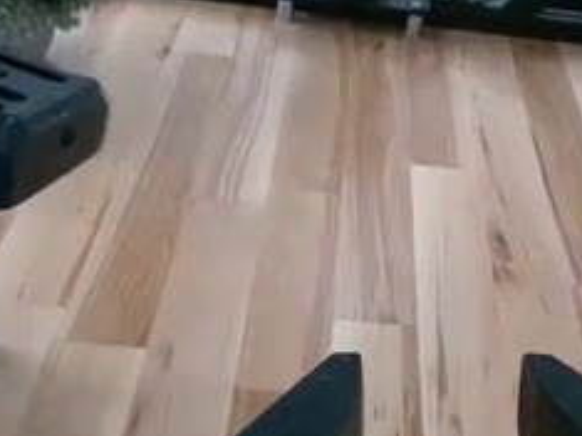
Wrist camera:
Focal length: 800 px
Query: Is it more than 29 centimetres from the camera to pixel (196, 55)? Reply YES or NO.
Result: YES
Query: How far into the scene is pixel (466, 182), counting from the camera?
Result: 51.2 centimetres
Query: What's the depth of pixel (115, 313) in this frame?
Result: 40.7 centimetres
Query: Tell me whether pixel (13, 16) is closer to the camera than pixel (305, 18). Reply YES or NO.
Result: YES
